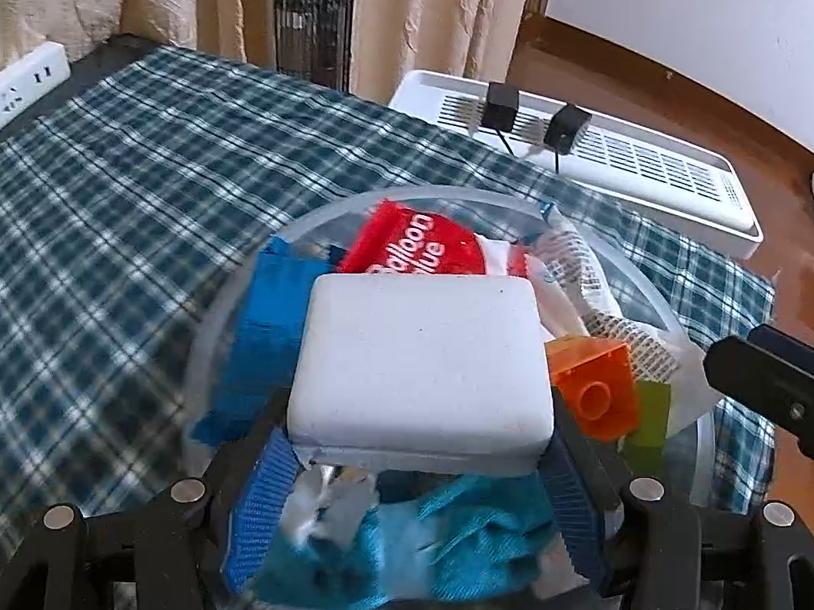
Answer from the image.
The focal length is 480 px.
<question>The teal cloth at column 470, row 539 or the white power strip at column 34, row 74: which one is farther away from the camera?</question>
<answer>white power strip</answer>
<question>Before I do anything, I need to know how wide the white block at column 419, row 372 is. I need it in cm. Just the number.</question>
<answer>5.8</answer>
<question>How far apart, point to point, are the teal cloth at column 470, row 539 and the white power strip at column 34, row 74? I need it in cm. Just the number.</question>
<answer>52.6</answer>
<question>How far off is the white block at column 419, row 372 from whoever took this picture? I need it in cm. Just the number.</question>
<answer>10.2</answer>
